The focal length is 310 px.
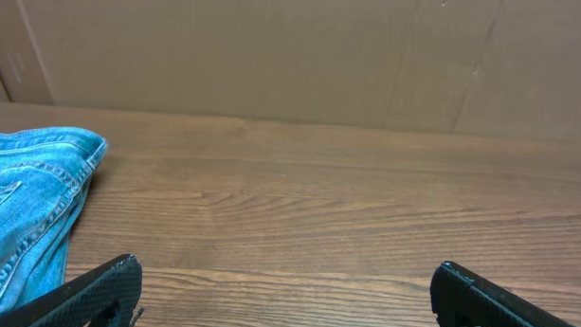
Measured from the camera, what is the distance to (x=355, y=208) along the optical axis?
395 mm

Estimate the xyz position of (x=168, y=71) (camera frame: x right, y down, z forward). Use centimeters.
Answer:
(-22.5, -16.9, 56.4)

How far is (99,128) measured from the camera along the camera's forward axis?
0.524 m

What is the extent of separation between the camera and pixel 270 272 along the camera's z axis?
0.296 meters

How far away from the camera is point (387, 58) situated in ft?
1.828

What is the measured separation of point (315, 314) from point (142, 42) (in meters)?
0.520

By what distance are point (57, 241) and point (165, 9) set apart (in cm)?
40.0

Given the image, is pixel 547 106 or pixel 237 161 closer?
pixel 237 161

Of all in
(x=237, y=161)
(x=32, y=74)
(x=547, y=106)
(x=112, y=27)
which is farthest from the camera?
(x=547, y=106)

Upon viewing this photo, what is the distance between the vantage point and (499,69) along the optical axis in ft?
1.877

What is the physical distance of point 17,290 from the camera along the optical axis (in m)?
0.230

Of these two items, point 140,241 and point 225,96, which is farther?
point 225,96

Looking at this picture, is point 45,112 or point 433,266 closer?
point 433,266

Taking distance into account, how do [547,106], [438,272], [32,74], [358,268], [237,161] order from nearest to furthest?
[438,272] → [358,268] → [237,161] → [32,74] → [547,106]

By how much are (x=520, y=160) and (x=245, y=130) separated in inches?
19.80

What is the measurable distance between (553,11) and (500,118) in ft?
0.641

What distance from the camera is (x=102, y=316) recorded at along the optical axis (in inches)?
3.17

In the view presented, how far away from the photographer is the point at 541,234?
0.379 m

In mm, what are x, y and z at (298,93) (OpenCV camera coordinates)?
(14, -134, 590)

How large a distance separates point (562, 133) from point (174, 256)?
785 mm

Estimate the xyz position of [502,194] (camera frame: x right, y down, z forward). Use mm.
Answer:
(312, 46, 449)

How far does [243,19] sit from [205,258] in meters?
0.400

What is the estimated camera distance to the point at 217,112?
607 millimetres
